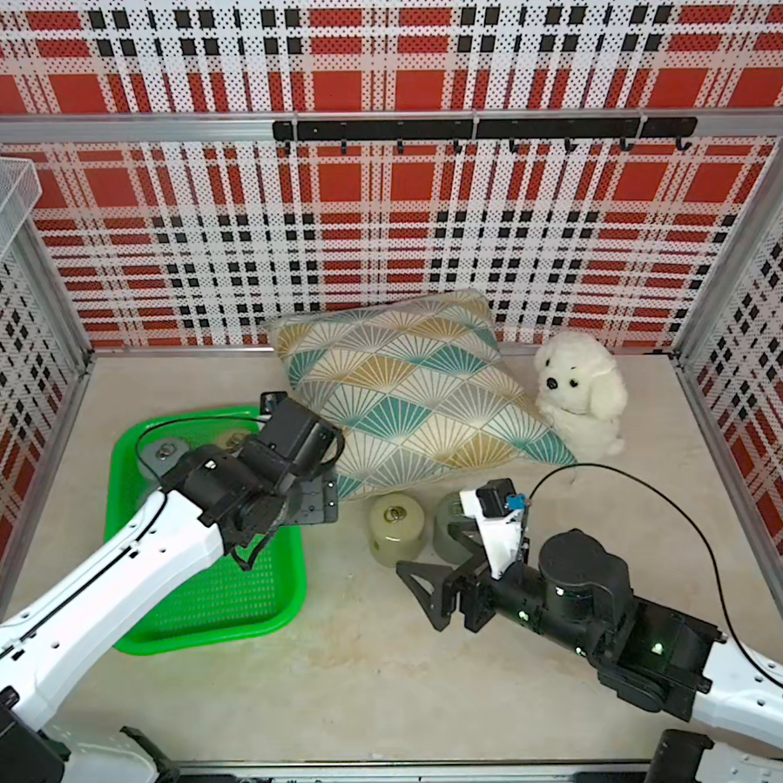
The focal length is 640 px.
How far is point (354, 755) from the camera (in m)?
0.798
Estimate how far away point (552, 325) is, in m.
1.263
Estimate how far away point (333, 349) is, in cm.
102.1
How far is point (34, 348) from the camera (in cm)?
112.7
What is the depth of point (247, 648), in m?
0.877
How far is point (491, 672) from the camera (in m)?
0.854
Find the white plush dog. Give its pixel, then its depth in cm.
(581, 389), 93.8 cm
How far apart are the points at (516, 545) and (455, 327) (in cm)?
48.3
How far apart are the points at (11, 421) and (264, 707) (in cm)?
62.1
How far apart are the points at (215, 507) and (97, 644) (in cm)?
12.7
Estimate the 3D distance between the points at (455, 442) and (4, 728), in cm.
67.4
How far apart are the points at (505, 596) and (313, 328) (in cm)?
59.3
